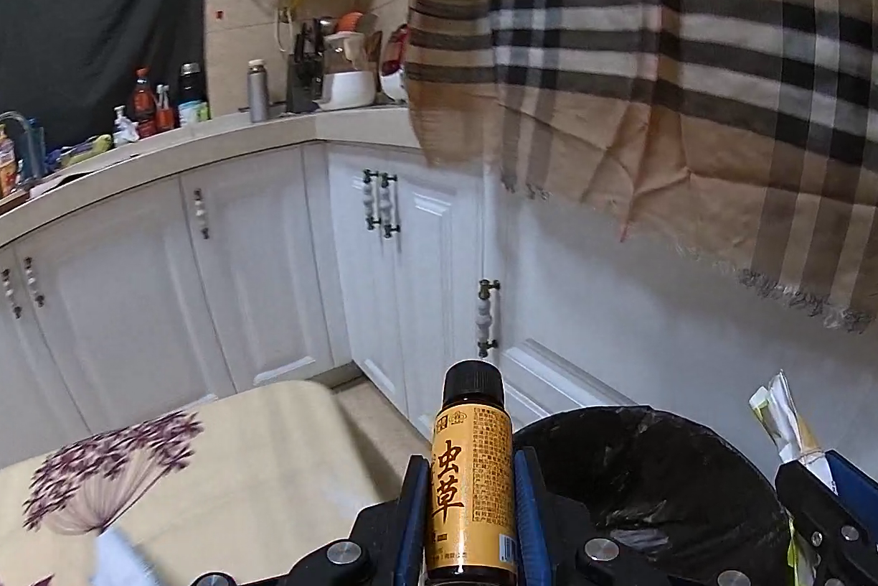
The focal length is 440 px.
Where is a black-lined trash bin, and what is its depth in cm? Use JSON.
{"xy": [666, 473], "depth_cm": 39.3}
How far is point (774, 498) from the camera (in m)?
0.29
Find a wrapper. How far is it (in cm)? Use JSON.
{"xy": [781, 416], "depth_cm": 14.7}
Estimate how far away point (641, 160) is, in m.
0.29
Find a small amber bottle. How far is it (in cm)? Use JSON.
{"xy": [471, 487], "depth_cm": 10.3}
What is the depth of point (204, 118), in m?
1.10
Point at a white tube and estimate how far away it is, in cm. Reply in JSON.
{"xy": [121, 574], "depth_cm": 14.2}
